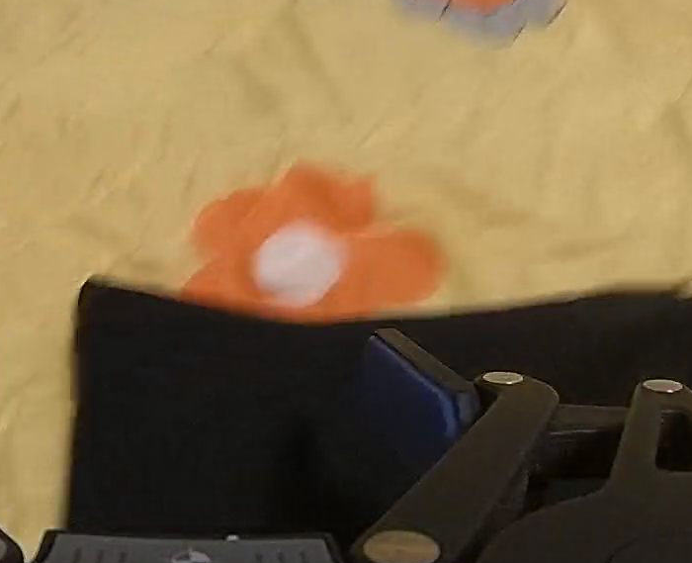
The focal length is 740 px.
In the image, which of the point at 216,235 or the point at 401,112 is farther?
the point at 401,112

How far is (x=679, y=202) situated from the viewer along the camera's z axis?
296 millimetres

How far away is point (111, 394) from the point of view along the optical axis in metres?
0.226

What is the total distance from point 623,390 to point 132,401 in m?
0.155

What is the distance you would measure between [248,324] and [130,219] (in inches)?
2.95

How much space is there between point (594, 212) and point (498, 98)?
0.253 ft

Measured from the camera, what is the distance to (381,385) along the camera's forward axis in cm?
14.1

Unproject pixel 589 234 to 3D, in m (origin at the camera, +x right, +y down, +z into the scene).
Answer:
(0.097, -0.016, 0.285)

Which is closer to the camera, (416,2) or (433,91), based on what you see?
(433,91)

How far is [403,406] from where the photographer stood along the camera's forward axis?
13.1 centimetres

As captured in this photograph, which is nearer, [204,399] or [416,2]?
[204,399]

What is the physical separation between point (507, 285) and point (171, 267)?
0.124m

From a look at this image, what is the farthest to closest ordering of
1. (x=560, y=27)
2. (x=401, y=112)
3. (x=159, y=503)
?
(x=560, y=27), (x=401, y=112), (x=159, y=503)

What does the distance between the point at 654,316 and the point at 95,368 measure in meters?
0.191

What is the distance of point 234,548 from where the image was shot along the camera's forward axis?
0.066 meters

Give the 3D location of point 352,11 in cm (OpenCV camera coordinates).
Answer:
(0.6, -14.3, 38.0)

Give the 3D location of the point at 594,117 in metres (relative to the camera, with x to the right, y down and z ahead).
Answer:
(0.119, -0.072, 0.329)

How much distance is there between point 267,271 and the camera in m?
0.269

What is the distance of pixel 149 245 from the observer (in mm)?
275

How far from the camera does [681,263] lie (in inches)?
10.85

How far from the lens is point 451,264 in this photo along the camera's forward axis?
27.4 centimetres

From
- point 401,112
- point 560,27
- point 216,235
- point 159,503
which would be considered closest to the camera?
point 159,503
